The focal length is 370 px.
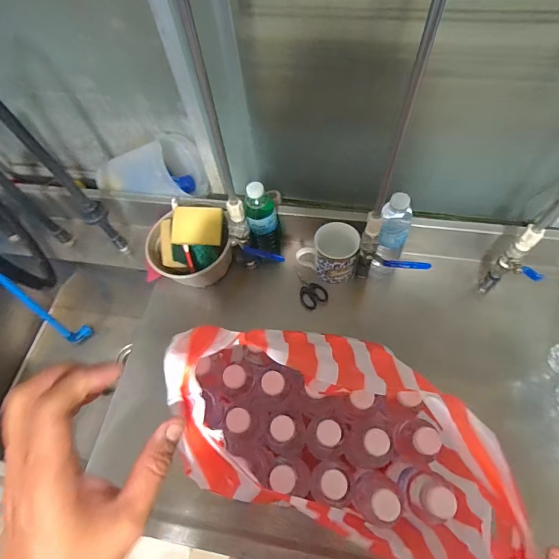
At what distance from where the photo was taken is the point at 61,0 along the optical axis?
1.925ft

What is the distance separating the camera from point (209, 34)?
0.585 m

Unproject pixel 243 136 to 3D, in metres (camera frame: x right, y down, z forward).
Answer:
(-0.073, -0.286, 0.731)

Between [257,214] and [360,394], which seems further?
[257,214]

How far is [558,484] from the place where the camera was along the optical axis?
598 millimetres

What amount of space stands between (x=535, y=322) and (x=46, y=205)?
108.5 cm

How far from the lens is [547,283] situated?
0.746 m

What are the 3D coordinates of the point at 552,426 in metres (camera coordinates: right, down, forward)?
(0.469, 0.252, 0.628)

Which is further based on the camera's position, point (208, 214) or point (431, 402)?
point (208, 214)

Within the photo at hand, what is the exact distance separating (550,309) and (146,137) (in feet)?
3.027

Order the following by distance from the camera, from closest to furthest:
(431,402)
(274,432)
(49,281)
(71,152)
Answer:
1. (431,402)
2. (274,432)
3. (49,281)
4. (71,152)

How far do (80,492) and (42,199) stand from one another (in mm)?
769

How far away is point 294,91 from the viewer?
2.684 ft

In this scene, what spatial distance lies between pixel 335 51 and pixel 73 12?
18.97 inches

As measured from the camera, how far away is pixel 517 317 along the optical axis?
79.9 centimetres

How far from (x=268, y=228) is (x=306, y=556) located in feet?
1.836

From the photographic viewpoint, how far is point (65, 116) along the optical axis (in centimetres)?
81.8

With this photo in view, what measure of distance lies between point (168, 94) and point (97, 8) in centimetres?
16.3

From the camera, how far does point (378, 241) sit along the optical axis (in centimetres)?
66.6

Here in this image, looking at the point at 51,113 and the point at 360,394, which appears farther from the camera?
the point at 51,113

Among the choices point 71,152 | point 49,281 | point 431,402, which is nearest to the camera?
point 431,402

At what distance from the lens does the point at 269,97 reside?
0.825 meters

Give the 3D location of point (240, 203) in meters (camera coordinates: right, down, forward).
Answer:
(-0.068, -0.134, 0.646)
